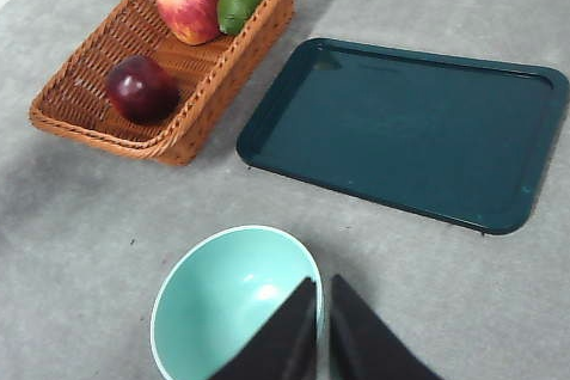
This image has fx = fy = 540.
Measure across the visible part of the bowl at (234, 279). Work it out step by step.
Actual span ~ 12.5 cm
Edge pixels: (151, 338), (313, 260)
Span in pixels = sqrt((313 - 151)**2 + (338 - 260)**2) = 180 px
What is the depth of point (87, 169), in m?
0.555
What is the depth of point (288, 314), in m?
0.101
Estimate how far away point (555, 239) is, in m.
0.379
